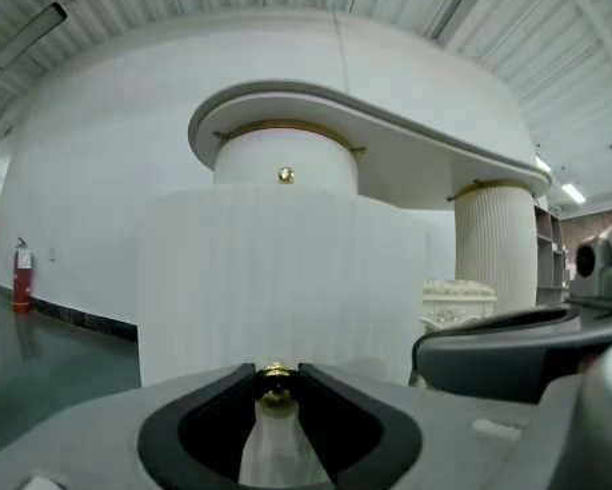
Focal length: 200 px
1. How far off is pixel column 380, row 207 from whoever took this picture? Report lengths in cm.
14.6
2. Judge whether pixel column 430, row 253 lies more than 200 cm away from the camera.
No.
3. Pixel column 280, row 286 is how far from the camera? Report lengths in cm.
12.1
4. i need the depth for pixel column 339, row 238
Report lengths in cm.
13.4
